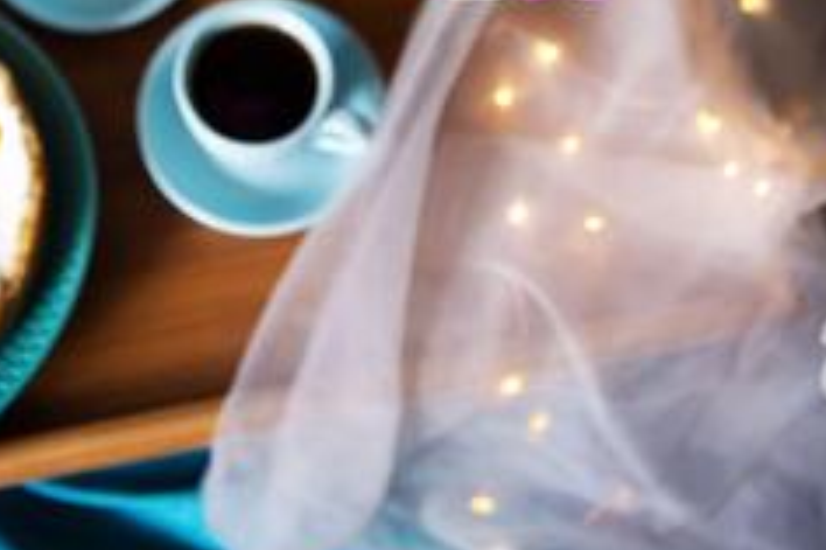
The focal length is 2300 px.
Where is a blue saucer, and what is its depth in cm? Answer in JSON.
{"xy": [239, 190], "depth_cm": 108.6}
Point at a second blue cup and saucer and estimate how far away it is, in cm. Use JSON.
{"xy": [257, 113], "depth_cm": 106.7}
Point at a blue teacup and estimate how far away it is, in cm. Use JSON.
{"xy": [281, 92], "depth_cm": 107.1}
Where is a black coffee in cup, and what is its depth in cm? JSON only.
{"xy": [253, 82], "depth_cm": 107.2}
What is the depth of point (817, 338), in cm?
103.7
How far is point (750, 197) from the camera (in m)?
1.03
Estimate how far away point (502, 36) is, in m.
1.06
